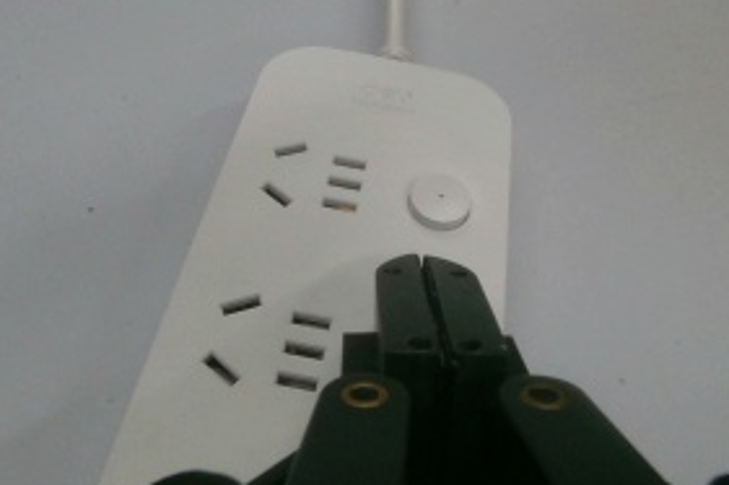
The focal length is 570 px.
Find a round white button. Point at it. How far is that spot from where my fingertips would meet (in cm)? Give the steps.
Where the fingertips would meet: at (411, 312), depth ≈ 11.4 cm
Round white button: at (437, 190), depth ≈ 13.0 cm
Ahead = object depth − fingertip depth = 13.0 − 11.4 = 1.6 cm
Right of the fingertips ≈ 0.7 cm
Down from the fingertips ≈ -2.7 cm
Straight-line distance = √(ahead² + right² + down²) = √(1.6² + 0.7² + (-2.7)²) = 3.2 cm
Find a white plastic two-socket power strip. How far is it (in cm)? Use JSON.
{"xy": [364, 177], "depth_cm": 13.2}
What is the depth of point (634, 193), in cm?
17.8
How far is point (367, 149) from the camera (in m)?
0.136
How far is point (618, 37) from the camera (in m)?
0.220
